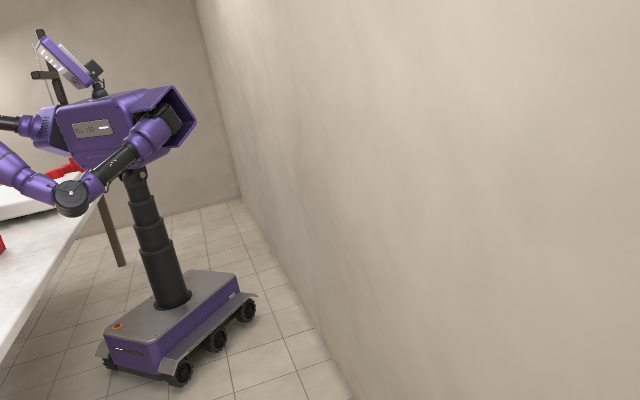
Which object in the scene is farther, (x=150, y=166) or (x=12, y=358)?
(x=150, y=166)

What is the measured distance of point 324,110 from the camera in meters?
1.34

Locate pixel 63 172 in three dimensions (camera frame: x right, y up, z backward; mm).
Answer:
(-1850, 198, -3404)

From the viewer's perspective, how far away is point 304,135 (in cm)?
165.4

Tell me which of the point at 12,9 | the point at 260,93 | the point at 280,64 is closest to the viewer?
the point at 280,64

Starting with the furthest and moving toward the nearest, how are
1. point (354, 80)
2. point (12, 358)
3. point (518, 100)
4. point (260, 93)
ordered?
point (12, 358)
point (260, 93)
point (354, 80)
point (518, 100)

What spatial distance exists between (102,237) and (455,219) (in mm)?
4717

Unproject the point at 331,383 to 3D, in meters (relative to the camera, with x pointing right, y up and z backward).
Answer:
(0.051, -0.819, -2.106)

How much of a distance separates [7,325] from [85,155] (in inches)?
36.89

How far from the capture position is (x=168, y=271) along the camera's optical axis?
7.926 feet

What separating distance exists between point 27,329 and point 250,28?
252.5cm

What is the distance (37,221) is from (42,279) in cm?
109.7

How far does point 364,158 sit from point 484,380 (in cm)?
54.3

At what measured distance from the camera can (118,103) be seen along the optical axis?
1.99m

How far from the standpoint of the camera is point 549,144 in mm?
531

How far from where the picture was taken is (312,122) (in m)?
1.50

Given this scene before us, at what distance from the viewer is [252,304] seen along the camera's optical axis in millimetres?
2726

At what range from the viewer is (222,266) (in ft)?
11.68

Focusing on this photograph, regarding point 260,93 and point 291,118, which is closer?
point 291,118

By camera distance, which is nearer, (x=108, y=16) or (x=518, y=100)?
(x=518, y=100)

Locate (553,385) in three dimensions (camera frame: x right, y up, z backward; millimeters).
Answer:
(316, -251, -638)

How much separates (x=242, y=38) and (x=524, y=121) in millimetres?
2100

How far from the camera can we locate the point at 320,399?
2.02m
